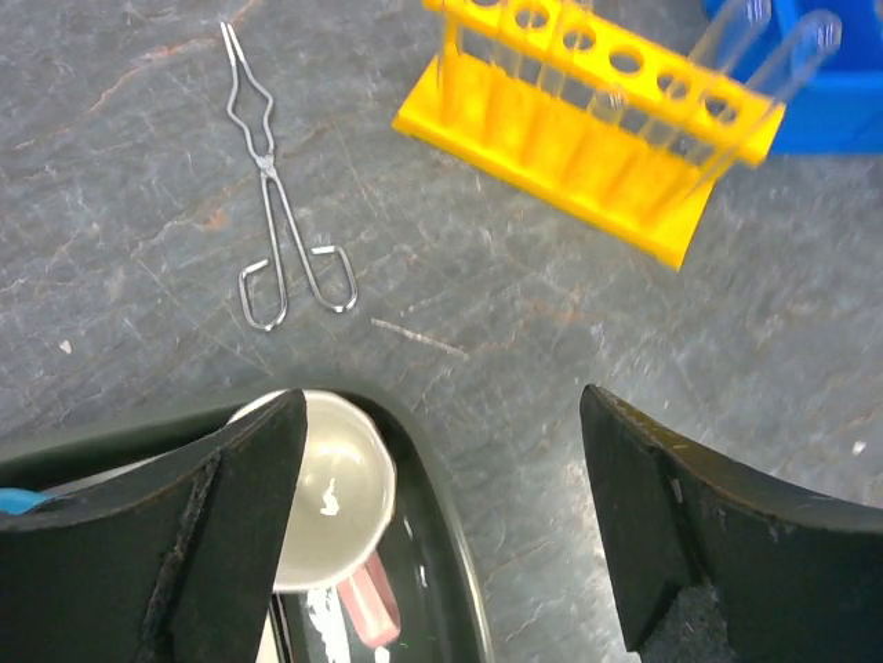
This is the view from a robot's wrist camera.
Relative to my fingertips, how far to the side is the cream mug at (345, 493) (centimeters)? Round it.
left: 4
What's the distance to the blue bin at (835, 116) from the camera position (centimeters)? Round it. Just the number.
38
I need to center on the blue bin at (835, 116). Shift left or right?
right
